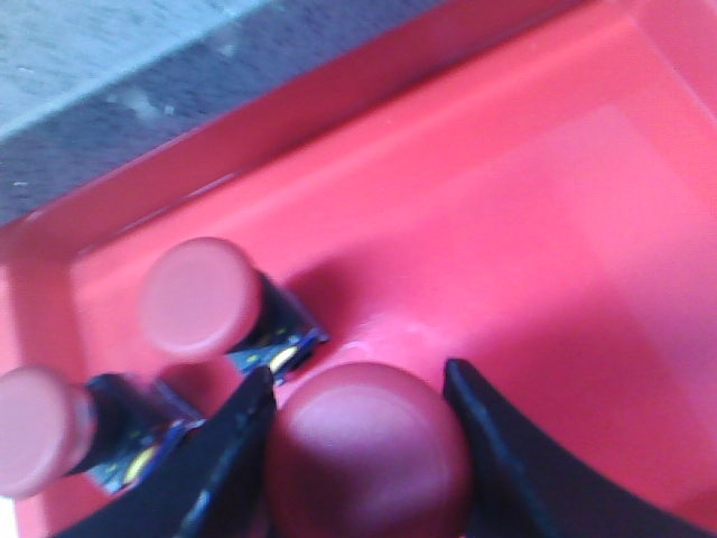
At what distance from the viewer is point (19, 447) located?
160mm

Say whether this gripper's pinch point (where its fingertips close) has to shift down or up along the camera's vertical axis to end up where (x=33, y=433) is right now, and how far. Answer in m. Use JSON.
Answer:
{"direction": "down", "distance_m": 0.019}

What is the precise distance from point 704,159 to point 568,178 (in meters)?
0.050

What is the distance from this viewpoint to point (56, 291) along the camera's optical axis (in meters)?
0.262

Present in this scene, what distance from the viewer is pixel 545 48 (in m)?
0.247

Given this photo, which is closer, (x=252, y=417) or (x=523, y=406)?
(x=252, y=417)

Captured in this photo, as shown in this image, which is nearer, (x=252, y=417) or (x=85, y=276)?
(x=252, y=417)

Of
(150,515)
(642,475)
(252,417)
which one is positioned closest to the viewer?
(150,515)

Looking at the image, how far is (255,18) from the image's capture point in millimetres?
182

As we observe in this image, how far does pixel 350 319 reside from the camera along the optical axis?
229mm

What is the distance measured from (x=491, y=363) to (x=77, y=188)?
0.177 meters

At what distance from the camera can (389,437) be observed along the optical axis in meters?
0.089

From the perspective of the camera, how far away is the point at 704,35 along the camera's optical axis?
0.703 ft

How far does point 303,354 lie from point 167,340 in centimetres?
6.0

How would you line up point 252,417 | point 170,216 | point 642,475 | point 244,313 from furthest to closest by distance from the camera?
point 170,216 > point 642,475 > point 244,313 > point 252,417

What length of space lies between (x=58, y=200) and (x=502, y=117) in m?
0.189

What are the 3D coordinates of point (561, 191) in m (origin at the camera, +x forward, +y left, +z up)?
(0.226, -0.084, 0.027)

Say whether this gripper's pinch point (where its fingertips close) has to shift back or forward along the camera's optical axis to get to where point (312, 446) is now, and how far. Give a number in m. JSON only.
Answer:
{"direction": "back", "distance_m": 0.027}

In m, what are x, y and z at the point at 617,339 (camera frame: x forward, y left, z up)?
(0.204, -0.096, -0.030)

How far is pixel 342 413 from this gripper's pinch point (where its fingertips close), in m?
0.026

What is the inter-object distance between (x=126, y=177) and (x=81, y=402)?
0.320 ft

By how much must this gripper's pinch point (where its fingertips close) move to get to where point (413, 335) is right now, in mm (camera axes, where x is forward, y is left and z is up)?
(105, -21, 0)

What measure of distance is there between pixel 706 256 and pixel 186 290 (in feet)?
0.607

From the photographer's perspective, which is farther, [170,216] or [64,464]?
[170,216]

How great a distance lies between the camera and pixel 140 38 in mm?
178

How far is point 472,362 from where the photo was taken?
0.698 ft

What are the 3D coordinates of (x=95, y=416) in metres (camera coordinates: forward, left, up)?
(0.181, 0.084, -0.052)
